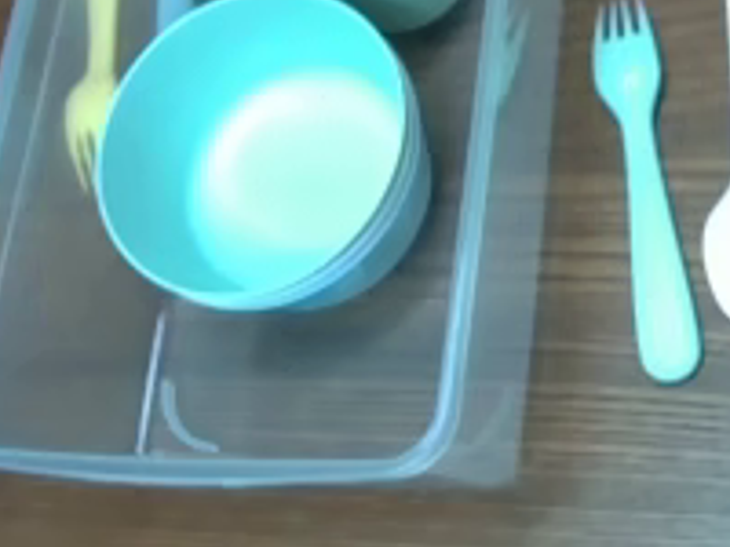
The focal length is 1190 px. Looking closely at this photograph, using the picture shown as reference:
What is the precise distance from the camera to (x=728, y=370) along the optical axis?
402 mm

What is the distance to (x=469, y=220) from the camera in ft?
1.171

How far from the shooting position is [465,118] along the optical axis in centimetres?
48.2

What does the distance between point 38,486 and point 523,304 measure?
217mm

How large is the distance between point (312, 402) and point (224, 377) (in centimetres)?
4.1

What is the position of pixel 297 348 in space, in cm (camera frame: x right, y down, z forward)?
(-2.4, 2.9, 48.0)

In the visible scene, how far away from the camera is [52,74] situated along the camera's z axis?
460 millimetres

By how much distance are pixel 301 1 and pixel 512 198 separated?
0.381 feet

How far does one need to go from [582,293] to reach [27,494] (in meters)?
0.239

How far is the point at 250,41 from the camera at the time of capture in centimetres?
47.4

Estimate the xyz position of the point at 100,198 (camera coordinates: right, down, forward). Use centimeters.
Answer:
(-9.1, -2.7, 45.2)

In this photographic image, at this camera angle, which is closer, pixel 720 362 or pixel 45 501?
pixel 720 362

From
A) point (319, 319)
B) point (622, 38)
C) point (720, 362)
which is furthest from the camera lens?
point (319, 319)

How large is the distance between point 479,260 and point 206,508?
0.584 ft

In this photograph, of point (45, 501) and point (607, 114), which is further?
point (45, 501)

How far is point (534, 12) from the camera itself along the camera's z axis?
1.379 feet

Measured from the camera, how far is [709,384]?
40.4 cm

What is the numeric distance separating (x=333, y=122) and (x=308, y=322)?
8.0 centimetres

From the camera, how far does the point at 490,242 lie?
371 mm

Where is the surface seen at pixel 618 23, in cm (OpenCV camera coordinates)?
(10.0, -9.9, 46.1)

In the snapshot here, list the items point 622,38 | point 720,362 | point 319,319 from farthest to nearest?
point 319,319 → point 622,38 → point 720,362

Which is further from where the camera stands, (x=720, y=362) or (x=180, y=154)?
(x=180, y=154)

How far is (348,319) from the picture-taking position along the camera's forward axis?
47.4cm
